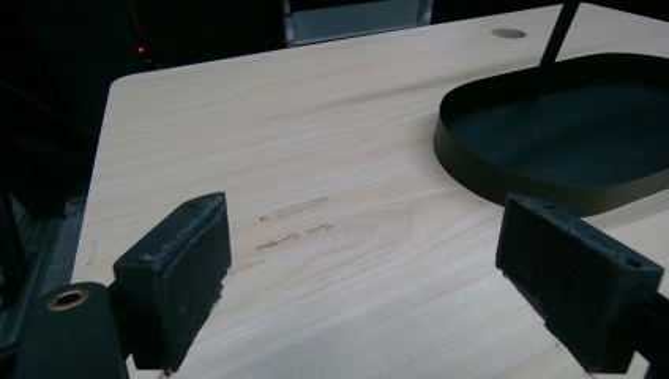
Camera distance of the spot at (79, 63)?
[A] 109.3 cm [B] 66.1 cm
[A]
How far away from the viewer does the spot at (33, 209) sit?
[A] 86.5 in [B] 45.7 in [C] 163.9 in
[B]
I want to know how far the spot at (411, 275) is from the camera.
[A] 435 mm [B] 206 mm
[B]
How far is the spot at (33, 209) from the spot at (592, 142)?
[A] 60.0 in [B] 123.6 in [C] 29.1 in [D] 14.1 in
[A]
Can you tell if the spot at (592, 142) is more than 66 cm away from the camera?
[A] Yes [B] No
[B]
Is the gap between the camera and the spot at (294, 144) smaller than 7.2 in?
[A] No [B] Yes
[A]
